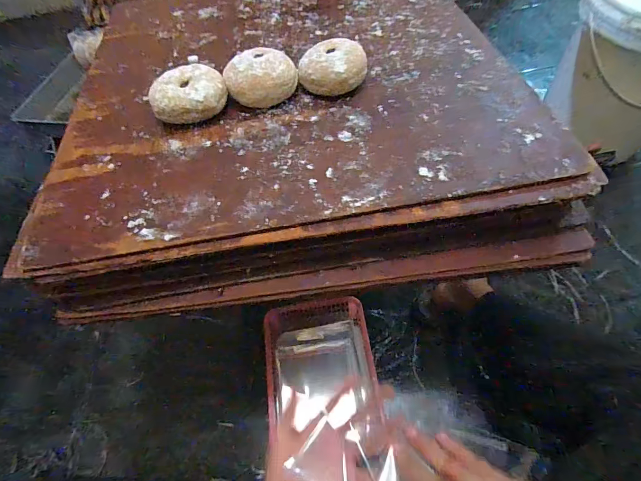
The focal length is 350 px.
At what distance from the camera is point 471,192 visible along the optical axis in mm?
341

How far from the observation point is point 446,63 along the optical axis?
466mm

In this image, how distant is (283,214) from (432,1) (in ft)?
1.61

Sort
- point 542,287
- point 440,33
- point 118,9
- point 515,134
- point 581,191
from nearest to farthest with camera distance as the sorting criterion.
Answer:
point 581,191 → point 515,134 → point 440,33 → point 118,9 → point 542,287

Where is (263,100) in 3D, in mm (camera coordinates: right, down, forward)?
(-68, -168, 415)

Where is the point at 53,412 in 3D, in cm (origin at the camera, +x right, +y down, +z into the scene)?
(-34.4, 22.2, 44.7)

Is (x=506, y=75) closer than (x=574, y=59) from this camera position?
Yes

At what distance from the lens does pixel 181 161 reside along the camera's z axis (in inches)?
15.38

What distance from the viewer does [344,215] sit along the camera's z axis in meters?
0.33

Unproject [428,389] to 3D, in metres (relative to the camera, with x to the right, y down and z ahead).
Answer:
(0.211, 0.291, 0.679)

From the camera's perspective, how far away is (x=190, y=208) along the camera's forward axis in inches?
13.73

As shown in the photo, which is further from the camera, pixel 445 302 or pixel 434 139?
pixel 445 302

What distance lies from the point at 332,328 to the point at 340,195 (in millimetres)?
408

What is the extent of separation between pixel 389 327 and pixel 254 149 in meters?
0.50

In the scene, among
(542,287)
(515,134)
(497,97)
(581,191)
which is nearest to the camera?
(581,191)

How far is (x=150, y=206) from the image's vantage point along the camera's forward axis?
1.152ft

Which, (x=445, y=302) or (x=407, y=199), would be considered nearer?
(x=407, y=199)

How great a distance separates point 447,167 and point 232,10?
1.598 ft

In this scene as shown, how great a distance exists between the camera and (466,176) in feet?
1.15

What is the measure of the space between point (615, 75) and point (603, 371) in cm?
62.9

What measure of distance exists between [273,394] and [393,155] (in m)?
0.48

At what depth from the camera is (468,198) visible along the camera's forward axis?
0.34 metres

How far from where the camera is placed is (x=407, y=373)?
0.70 meters
